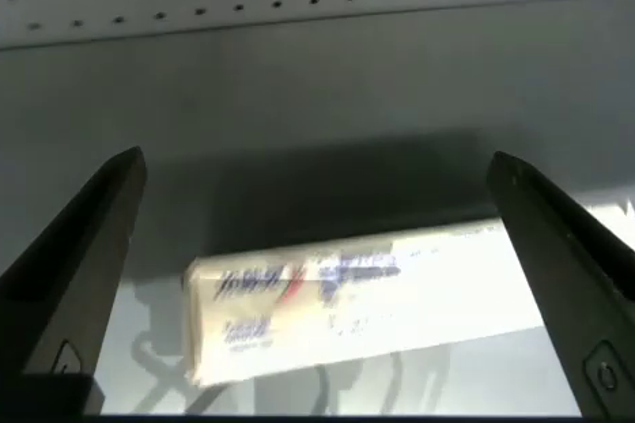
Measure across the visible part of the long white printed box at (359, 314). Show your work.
Real span ≈ 4.6 cm
Edges: (347, 239), (367, 356)
Span in pixels = √((367 − 347)² + (356 − 239)²) = 119 px
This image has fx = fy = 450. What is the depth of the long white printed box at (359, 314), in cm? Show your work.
Distance from the camera = focal length × real span / span in pixels = 450 × 4.6 / 119 = 17.4 cm
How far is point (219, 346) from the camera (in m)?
0.17
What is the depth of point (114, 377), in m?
0.21
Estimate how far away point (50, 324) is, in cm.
7.4
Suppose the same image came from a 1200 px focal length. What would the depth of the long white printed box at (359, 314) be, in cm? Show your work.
Distance from the camera = focal length × real span / span in pixels = 1200 × 4.6 / 119 = 46.4 cm
